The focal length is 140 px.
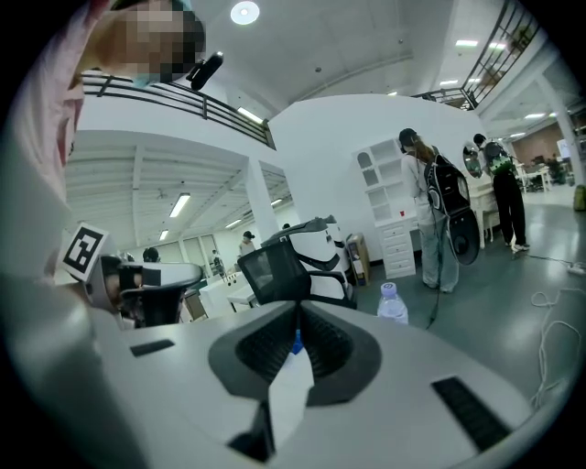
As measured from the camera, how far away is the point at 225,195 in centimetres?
306.9

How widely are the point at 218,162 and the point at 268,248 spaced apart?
78.21 inches

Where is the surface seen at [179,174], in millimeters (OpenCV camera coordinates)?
(-2001, -975, 1761)

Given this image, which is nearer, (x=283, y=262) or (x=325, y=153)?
(x=283, y=262)

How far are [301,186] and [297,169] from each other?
0.358 meters

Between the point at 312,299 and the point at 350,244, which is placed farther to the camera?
the point at 350,244

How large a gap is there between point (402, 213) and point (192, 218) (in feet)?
17.668

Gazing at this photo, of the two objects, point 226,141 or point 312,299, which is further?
point 226,141

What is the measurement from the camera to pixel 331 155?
7.037 ft

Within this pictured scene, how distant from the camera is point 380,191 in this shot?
1793 mm

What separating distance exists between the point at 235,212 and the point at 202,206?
5.570 feet

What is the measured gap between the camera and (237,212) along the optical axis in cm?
510.4

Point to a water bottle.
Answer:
[393, 305]

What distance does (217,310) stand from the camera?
2844 millimetres

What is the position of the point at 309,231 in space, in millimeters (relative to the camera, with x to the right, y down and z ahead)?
(87, -15, 1204)

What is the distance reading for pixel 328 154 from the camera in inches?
85.43

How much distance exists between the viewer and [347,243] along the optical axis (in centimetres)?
169.8

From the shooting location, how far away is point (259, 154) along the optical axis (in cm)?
210.8
